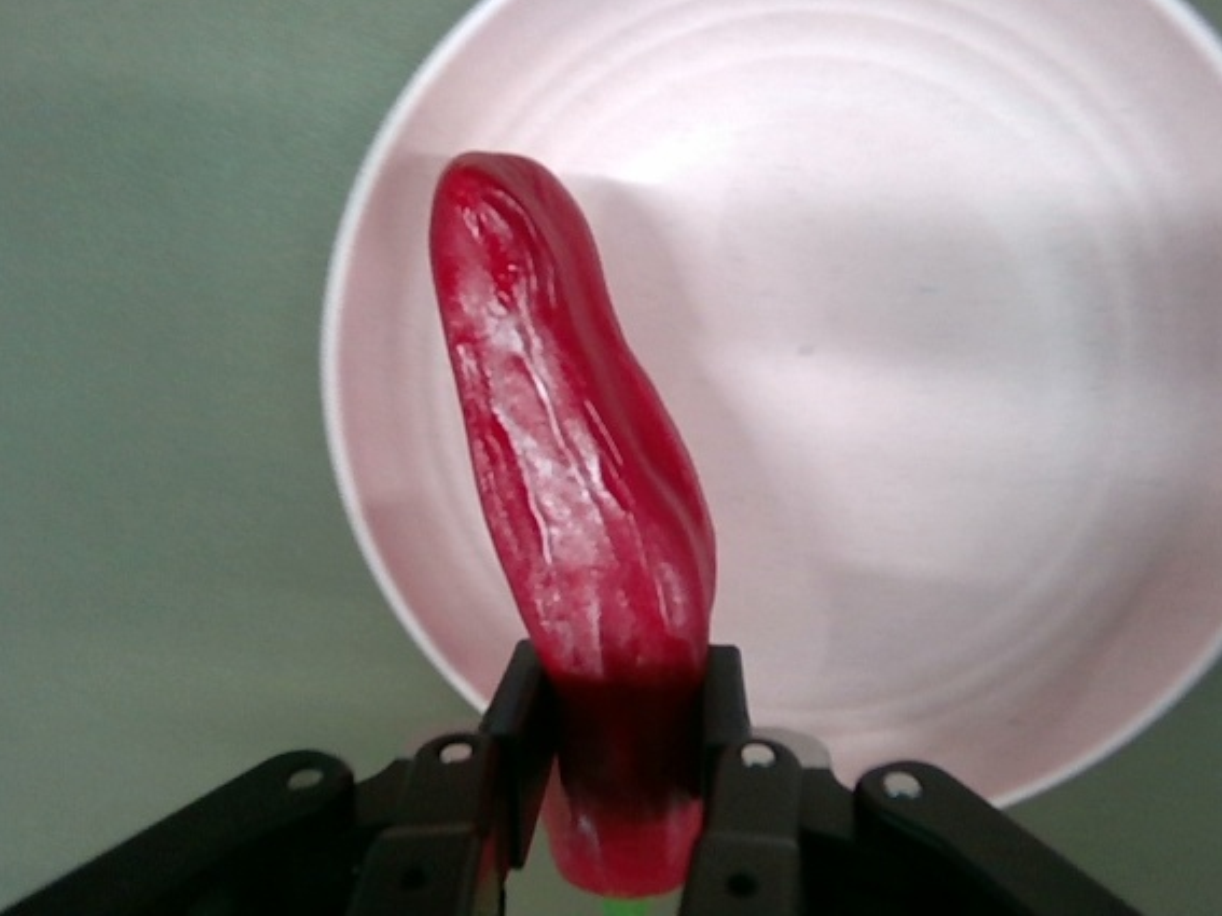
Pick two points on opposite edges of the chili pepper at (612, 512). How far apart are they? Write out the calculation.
Physical span ~ 3.4 cm
Edges: (491, 538), (702, 494)
Span in pixels = sqrt((702 - 491)**2 + (538 - 494)**2) = 216 px
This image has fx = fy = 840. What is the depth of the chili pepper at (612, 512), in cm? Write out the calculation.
Distance = focal length * physical span / span in pixels = 840 * 3.4 / 216 = 13.2 cm
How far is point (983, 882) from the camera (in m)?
0.091
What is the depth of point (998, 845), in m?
0.097
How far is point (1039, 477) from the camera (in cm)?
18.4
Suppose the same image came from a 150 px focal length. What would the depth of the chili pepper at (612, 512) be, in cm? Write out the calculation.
Distance = focal length * physical span / span in pixels = 150 * 3.4 / 216 = 2.4 cm
